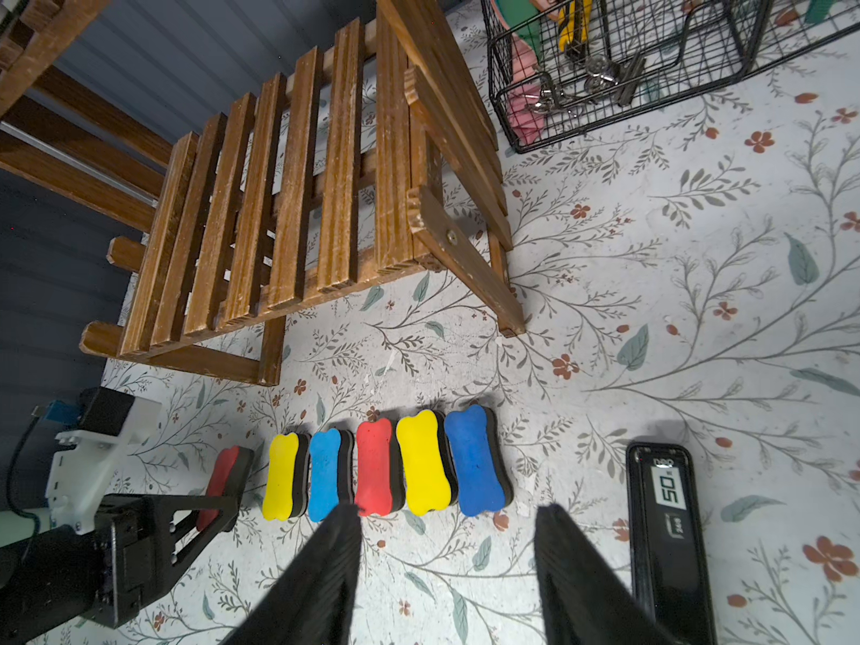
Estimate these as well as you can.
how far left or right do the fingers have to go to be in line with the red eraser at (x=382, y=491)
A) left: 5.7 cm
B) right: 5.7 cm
A)
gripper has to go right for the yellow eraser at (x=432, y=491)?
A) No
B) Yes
A)
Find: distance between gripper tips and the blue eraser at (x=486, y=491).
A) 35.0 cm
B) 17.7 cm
B)
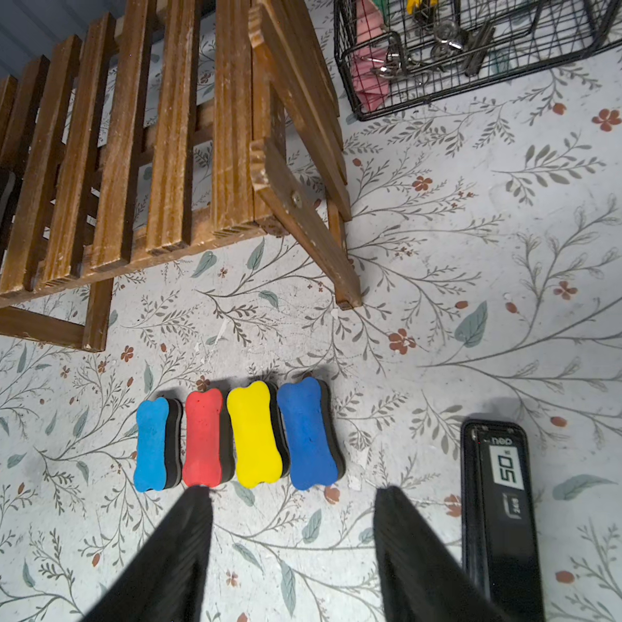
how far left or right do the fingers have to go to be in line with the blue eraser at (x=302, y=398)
right: 0.4 cm
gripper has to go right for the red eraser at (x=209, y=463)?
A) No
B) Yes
A)
